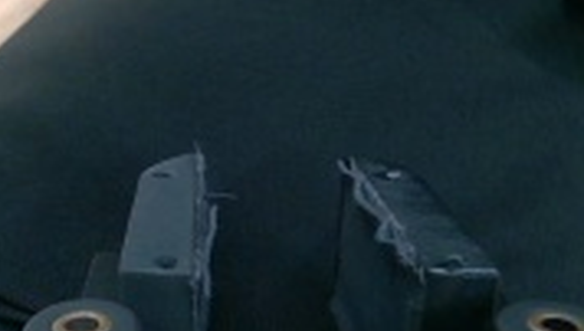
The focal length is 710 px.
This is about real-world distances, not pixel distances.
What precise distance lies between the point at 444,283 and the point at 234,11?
0.14 meters

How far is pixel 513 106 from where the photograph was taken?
0.22 metres

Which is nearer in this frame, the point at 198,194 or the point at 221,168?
the point at 198,194

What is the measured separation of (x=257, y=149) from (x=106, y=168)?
1.57 inches

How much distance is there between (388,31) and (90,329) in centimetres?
16.3

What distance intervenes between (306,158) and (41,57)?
0.07 metres

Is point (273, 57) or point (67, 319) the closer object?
point (67, 319)

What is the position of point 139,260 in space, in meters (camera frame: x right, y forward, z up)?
(-0.018, 0.081, -0.011)

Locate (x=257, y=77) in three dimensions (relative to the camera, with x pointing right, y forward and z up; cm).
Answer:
(-1.0, 19.6, 2.4)

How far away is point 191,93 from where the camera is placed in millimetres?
187

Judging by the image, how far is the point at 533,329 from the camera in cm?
7.7

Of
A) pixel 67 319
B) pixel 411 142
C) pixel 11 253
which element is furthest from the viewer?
pixel 411 142

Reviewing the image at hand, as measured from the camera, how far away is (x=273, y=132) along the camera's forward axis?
0.617 feet

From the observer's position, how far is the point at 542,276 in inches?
7.50

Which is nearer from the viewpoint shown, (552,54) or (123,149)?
(123,149)

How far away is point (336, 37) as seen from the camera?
0.693ft

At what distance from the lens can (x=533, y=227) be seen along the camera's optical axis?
7.76 inches

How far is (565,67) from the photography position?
0.763 ft

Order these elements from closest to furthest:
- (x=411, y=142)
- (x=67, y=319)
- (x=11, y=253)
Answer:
(x=67, y=319), (x=11, y=253), (x=411, y=142)

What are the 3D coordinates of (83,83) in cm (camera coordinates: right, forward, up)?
(-5.3, 17.6, 2.1)

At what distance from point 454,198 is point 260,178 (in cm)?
5.2

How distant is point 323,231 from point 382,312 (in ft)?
0.26

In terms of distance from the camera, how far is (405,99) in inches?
8.13
